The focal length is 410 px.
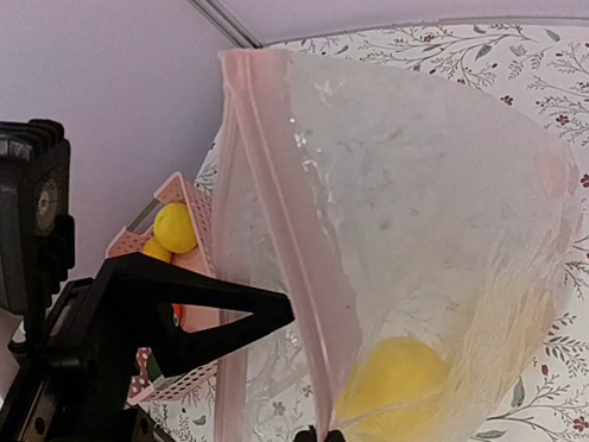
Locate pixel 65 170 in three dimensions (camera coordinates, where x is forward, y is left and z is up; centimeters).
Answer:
(11.6, 7.4, 1.7)

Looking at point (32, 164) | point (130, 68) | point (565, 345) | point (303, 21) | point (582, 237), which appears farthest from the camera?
point (303, 21)

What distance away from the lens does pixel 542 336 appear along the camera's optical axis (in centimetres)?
31.1

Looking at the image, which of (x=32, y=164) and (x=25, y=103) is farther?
(x=25, y=103)

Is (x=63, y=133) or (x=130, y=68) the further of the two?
(x=130, y=68)

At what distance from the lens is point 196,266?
2.001 ft

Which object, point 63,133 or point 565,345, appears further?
point 565,345

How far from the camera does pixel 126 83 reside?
643 mm

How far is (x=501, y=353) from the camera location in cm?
29.9

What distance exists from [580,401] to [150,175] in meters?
0.723

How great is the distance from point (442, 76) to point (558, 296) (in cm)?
31.9

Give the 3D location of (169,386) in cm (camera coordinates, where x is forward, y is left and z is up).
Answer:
(48.4, 16.7, -21.5)

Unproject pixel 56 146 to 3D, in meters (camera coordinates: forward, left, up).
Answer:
(0.105, 0.071, 0.023)

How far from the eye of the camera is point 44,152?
9.8 cm

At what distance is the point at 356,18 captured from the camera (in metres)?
0.622

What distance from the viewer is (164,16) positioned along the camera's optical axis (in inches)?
26.27

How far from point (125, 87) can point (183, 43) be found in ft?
0.493

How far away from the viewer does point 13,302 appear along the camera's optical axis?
9.6 cm

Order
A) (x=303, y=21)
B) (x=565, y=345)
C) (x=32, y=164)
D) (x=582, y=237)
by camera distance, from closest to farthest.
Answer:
(x=32, y=164) → (x=565, y=345) → (x=582, y=237) → (x=303, y=21)

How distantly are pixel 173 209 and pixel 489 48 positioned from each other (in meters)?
0.509

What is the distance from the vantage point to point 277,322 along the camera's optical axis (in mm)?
179

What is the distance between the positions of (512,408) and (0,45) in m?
0.796

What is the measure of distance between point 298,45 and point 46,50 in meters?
0.442
